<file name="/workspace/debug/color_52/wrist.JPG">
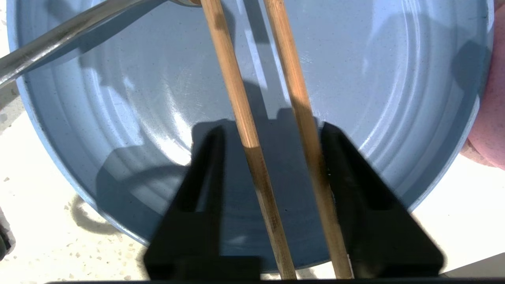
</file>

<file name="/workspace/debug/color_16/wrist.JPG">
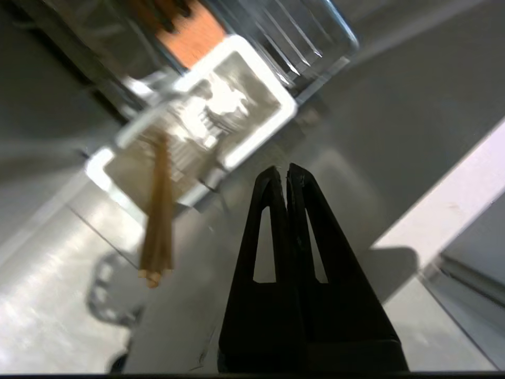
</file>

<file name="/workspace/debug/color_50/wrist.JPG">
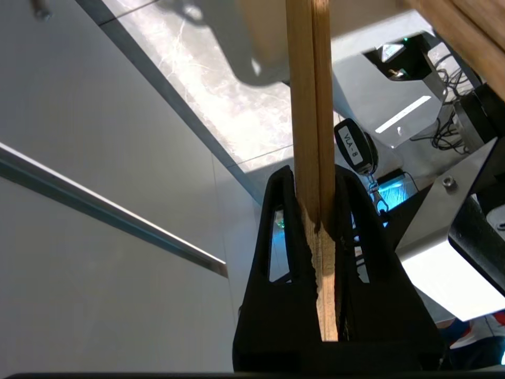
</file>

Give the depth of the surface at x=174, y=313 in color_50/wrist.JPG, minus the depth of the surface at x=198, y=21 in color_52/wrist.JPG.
40.5 centimeters
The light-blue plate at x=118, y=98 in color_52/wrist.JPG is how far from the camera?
12.7 centimeters
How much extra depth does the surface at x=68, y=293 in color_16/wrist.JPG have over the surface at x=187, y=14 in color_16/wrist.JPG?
58.5 centimeters
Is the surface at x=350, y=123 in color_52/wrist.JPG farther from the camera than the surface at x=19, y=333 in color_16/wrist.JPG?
No
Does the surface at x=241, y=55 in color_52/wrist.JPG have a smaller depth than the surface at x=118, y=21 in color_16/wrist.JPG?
Yes
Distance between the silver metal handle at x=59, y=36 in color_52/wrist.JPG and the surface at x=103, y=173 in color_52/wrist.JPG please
6.2 centimeters
